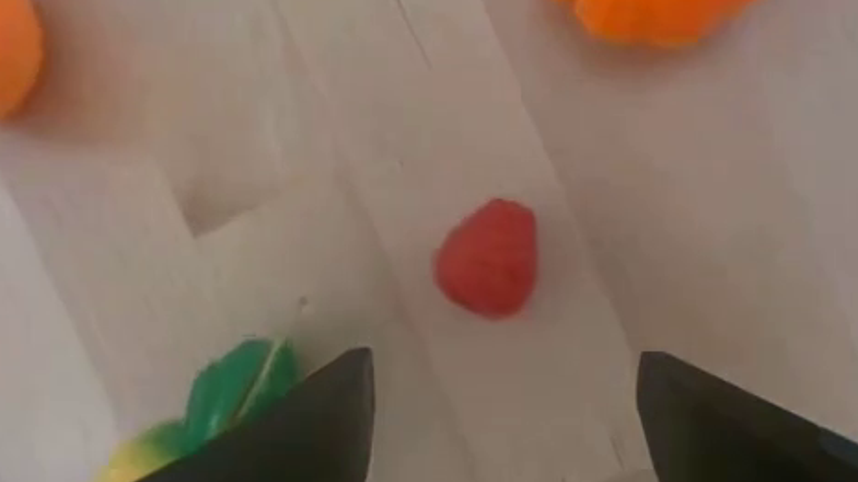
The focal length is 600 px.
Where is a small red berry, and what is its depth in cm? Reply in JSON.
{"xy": [486, 256], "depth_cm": 13.4}
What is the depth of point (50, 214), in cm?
17.0
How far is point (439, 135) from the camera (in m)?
0.147
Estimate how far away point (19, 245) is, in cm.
17.3
